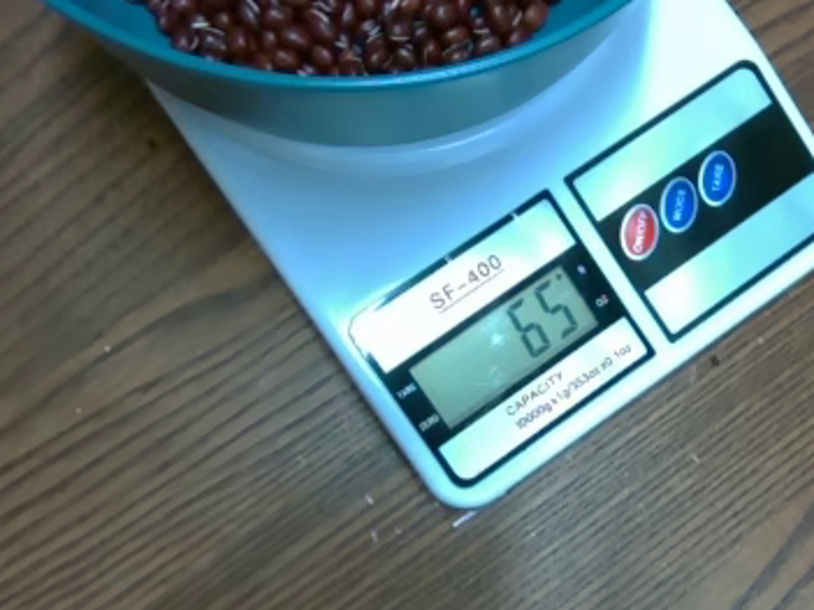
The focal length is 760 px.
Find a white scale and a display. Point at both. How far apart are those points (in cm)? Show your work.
White scale: pixel (520, 260), depth ~ 20.9 cm
Display: pixel (520, 335), depth ~ 20.9 cm
Difference across the image ~ 2.1 cm
Depth difference = 20.9 - 20.9 = 0.0 cm
Straight-line distance = sqrt(difference across the image**2 + depth difference**2) = sqrt(2.1**2 + 0.0**2) = 2.1 cm
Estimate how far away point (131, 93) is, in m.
0.23
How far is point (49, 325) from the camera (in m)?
0.22
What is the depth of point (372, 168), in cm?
20.5
